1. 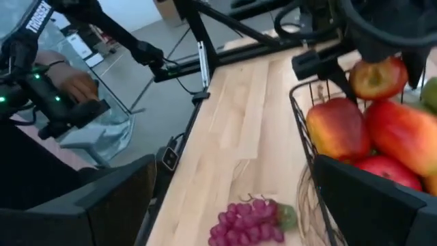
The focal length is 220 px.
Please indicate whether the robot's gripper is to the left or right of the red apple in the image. Left
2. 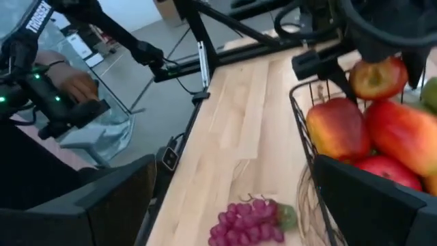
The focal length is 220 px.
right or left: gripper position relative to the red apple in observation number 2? Left
